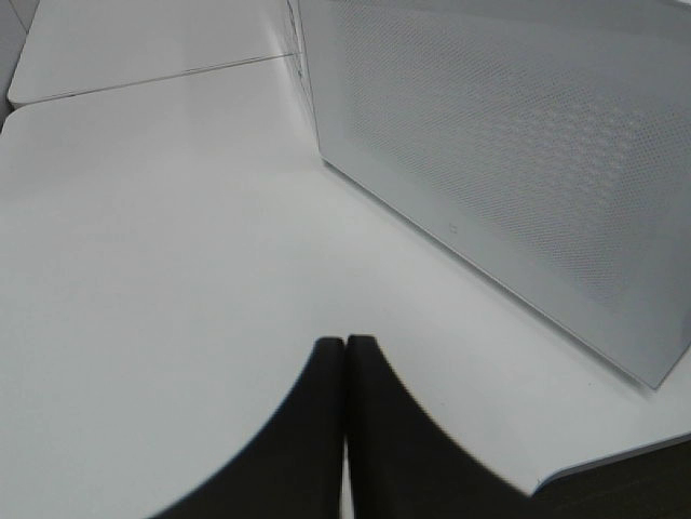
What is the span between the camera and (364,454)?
0.259 feet

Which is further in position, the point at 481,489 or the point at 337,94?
the point at 337,94

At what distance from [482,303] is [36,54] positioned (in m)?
0.723

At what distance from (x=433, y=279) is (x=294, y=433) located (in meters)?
0.375

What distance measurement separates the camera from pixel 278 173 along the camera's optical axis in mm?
552

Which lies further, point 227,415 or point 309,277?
point 309,277

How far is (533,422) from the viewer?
0.359 metres

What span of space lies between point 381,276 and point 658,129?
0.245m

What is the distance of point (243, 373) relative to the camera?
0.402 meters

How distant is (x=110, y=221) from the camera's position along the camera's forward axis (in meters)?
0.527

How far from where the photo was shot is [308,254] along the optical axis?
47.5 centimetres

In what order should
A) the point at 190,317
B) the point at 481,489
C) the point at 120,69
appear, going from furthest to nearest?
the point at 120,69
the point at 190,317
the point at 481,489

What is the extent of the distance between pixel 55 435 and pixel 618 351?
394mm

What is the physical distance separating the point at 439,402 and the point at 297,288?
0.150m

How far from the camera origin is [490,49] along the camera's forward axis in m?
0.306

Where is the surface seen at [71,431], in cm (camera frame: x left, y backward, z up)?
(19.3, -38.2, -13.9)

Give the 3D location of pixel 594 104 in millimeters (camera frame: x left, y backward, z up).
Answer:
(-127, -271, 66)

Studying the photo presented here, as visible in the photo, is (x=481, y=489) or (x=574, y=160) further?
(x=574, y=160)

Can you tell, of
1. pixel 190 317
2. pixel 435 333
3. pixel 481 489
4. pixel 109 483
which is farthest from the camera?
pixel 190 317

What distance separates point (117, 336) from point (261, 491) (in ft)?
1.355

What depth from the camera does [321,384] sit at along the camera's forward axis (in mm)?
94

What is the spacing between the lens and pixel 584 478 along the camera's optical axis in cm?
33.9

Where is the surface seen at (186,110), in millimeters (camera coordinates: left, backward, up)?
(189, -644, 150)
